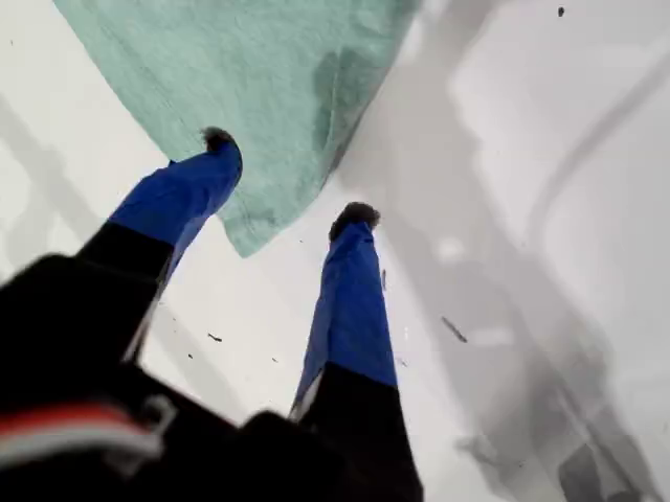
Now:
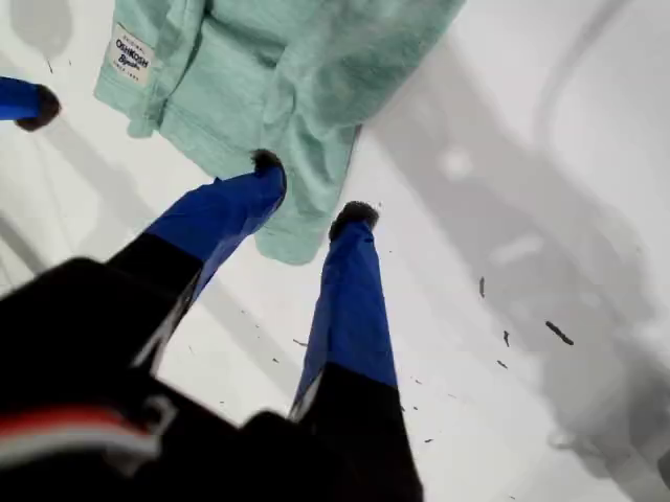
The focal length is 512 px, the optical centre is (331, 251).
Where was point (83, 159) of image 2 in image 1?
[16, 138]
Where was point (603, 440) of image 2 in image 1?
[497, 446]
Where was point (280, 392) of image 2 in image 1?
[195, 391]
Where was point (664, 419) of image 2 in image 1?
[552, 425]
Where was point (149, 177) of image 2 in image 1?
[77, 158]
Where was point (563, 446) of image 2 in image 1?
[460, 451]
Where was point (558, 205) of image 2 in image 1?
[452, 199]
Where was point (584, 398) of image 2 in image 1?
[478, 401]
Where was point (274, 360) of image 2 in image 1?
[189, 355]
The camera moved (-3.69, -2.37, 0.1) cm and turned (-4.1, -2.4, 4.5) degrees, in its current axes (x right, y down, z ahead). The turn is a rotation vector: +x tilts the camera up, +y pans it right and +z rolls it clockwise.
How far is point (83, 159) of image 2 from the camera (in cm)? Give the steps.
In image 1: (16, 138)
Lens distortion: small
With the camera's turn undone = (16, 138) rotated by (4.1, 2.4, -4.5) degrees = (31, 127)
Shift in x = 31 - 83 = -52 px
Pixels from centre = 31 - 331 = -300 px
Depth = (focal length * move right - pixels from centre * move ahead) / shift = (512 * (-3.69) - (-300) * 0.1) / (-52) = (-1889.28 - (-30)) / (-52) = -1859.28 / (-52) = 35.8 cm
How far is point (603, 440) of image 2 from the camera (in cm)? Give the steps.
In image 1: (497, 446)
Lens distortion: small
With the camera's turn undone = (497, 446) rotated by (4.1, 2.4, -4.5) degrees = (530, 394)
Shift in x = 530 - 603 = -73 px
Pixels from centre = 530 - 331 = 199 px
Depth = (focal length * move right - pixels from centre * move ahead) / shift = (512 * (-3.69) - 199 * 0.1) / (-73) = (-1889.28 - 19.9) / (-73) = -1909.18 / (-73) = 26.2 cm
